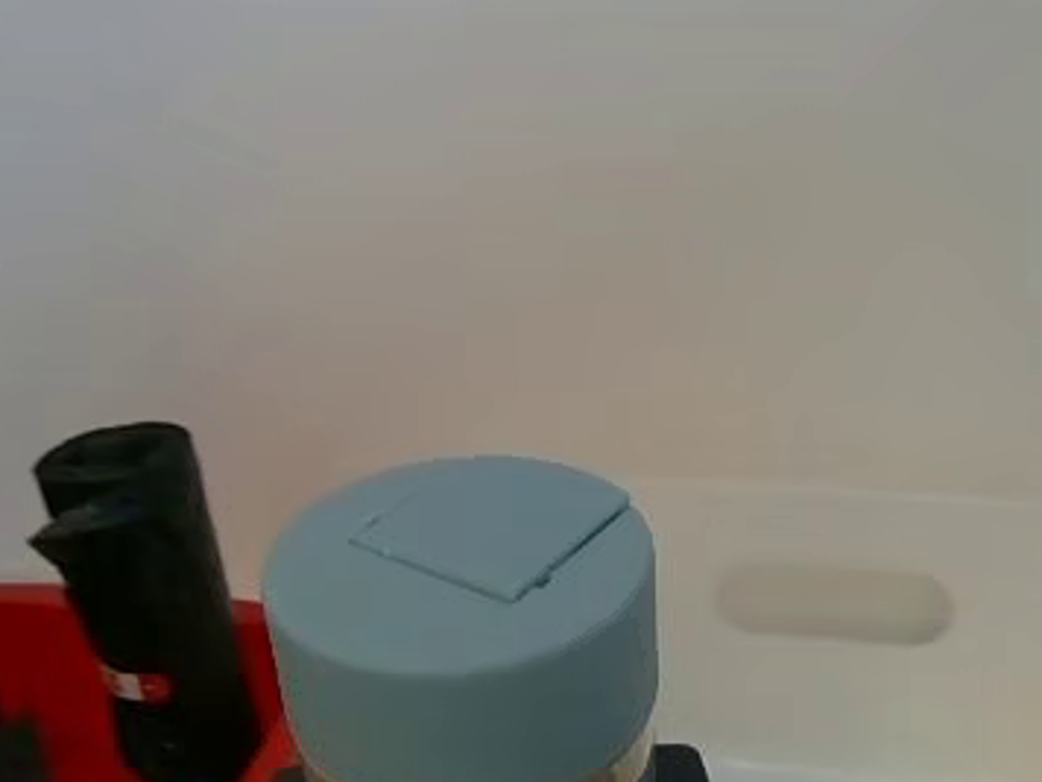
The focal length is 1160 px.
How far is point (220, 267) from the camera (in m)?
0.475
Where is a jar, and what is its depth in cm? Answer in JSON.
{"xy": [455, 601], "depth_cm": 12.2}
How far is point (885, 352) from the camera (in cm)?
41.7
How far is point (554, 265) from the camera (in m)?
0.435
